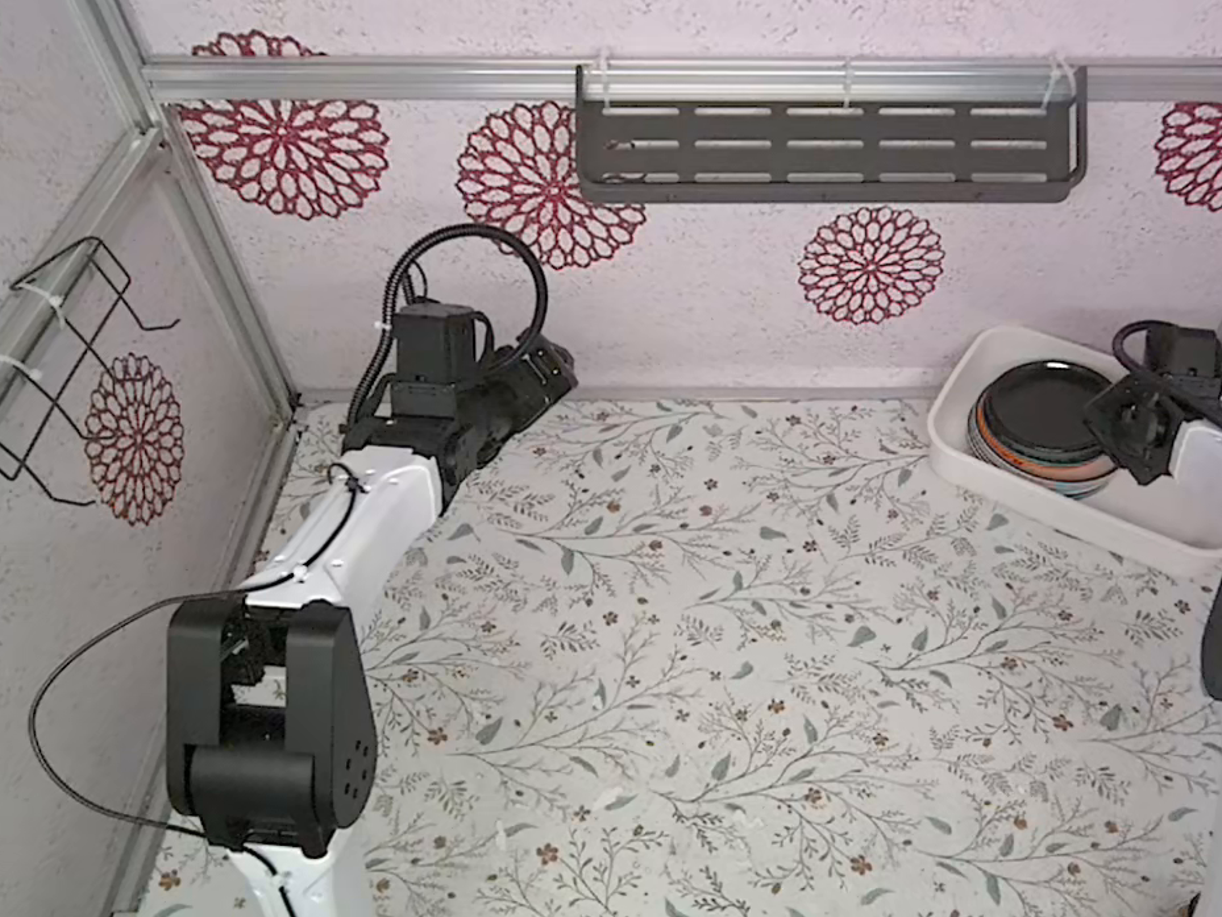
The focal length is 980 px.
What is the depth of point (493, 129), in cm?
101.5
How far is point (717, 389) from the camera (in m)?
1.290
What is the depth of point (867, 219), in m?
1.109
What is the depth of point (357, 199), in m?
1.076
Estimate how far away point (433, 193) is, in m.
1.066
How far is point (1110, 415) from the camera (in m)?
1.001
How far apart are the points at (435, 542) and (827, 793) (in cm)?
50.9
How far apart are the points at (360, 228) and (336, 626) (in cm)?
72.0
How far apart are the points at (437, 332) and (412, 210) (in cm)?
41.8
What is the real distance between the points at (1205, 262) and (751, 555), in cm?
63.7
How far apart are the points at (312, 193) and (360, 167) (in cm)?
6.5
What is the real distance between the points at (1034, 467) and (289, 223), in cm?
87.4
